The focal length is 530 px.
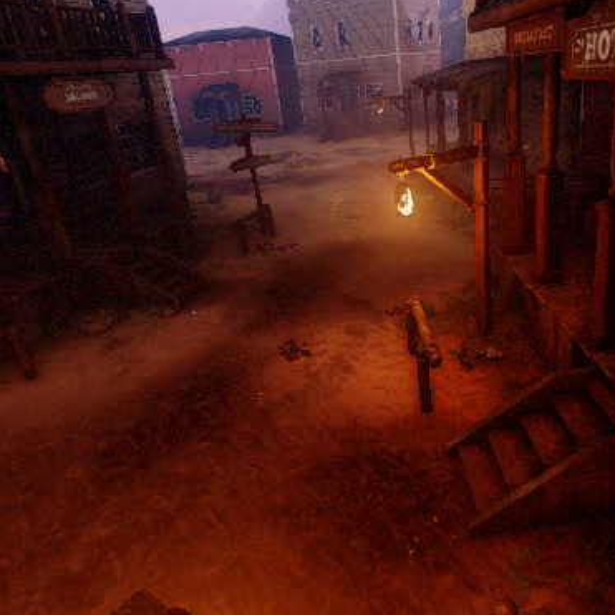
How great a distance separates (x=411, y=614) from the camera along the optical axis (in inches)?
174

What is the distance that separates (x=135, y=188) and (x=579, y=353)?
47.4ft

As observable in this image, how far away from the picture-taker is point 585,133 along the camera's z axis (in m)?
11.0

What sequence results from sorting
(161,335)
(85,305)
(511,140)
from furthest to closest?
(85,305)
(161,335)
(511,140)

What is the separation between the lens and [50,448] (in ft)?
25.1

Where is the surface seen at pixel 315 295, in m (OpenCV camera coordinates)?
(0.24, -0.26, 11.06)

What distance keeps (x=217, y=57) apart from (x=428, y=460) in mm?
39389

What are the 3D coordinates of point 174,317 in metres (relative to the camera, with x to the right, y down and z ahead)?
(-2.51, 0.17, 11.11)

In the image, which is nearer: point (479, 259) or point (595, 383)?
point (595, 383)

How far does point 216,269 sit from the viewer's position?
13.3m

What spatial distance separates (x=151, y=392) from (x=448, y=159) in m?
5.54

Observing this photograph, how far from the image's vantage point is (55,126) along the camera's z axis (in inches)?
573

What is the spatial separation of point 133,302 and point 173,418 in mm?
4908

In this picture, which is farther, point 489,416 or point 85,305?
point 85,305

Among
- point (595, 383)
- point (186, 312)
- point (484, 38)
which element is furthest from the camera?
point (484, 38)

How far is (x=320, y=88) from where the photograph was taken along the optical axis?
35.4 metres

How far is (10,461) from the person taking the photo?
7527 mm

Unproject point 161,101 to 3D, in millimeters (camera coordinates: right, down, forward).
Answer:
(-4565, -6699, 17946)

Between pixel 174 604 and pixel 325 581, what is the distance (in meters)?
1.32

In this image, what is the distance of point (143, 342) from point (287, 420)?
410 cm

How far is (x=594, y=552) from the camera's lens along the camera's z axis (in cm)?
448

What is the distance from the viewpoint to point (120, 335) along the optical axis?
10.7m

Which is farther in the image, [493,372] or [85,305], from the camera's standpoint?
[85,305]
